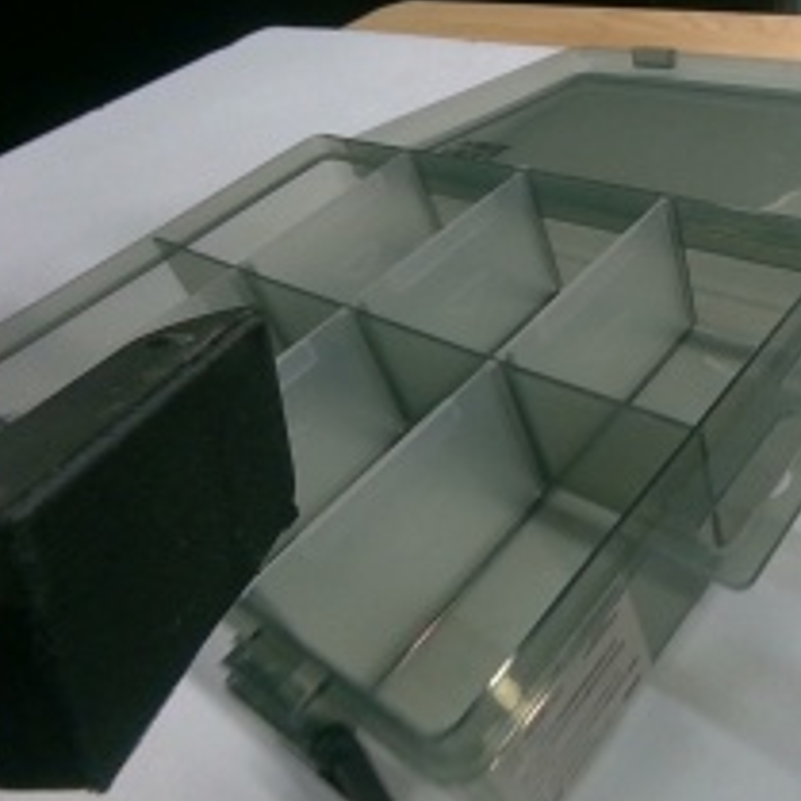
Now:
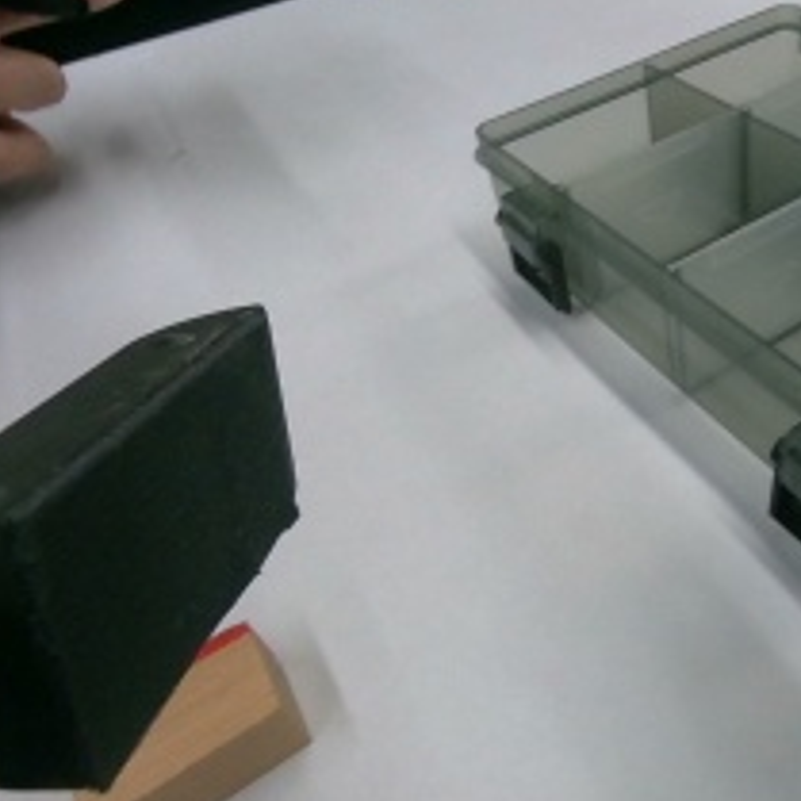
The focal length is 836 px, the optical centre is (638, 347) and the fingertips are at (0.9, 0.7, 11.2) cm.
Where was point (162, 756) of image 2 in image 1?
out of view
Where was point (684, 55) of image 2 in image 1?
[200, 217]
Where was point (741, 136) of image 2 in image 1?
[253, 293]
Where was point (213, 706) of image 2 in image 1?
out of view
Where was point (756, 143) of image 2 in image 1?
[270, 298]
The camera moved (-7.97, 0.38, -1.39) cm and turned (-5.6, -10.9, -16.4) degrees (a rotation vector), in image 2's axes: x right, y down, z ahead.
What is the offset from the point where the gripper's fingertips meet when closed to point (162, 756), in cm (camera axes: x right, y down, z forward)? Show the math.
In image 1: out of view, so can't triangulate
Depth by eye ≈ 14.7 cm
Right of the camera ≈ -8.5 cm
Down from the camera ≈ 7.3 cm
From the fingertips = (right, down, depth) − fingertips = (-8.5, 7.3, 14.7) − (0.9, 0.7, 11.2) = (-9.4, 6.6, 3.5) cm
Between the fingers? no
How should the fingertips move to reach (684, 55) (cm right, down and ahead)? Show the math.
In image 1: (200, 217)
Lens distortion: small
Corrected for the turn = (200, 217) rotated by (5.6, 10.9, 16.4) degrees = (438, 53)
Parallax in x = 438 − 684 = -246 px
Pixels from centre = 438 − 638 = -200 px
Depth = (focal length × move right − pixels from centre × move ahead) ÷ parallax = (836 × (-7.97) − (-200) × (-1.39)) ÷ (-246) = (-6662.92 − 278) ÷ (-246) = -6940.92 ÷ (-246) = 28.2 cm
Right of the camera = (x − centre x) × depth ÷ focal length = (684 − 638) × 28.2 ÷ 836 = 1.6 cm
Down from the camera = (y − centre y) × depth ÷ focal length = (55 − 347) × 28.2 ÷ 836 = -9.8 cm
From the fingertips = (right, down, depth) − fingertips = (1.6, -9.8, 28.2) − (0.9, 0.7, 11.2) = (0.7, -10.5, 17.0) cm
Between the fingers? no
